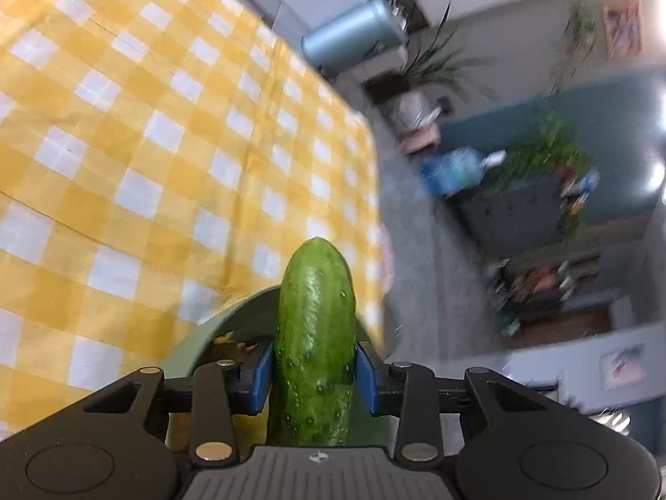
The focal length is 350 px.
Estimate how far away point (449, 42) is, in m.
1.565
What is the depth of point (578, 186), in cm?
231.7
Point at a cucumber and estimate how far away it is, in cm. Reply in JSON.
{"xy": [315, 341], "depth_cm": 12.1}
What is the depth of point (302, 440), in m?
0.117
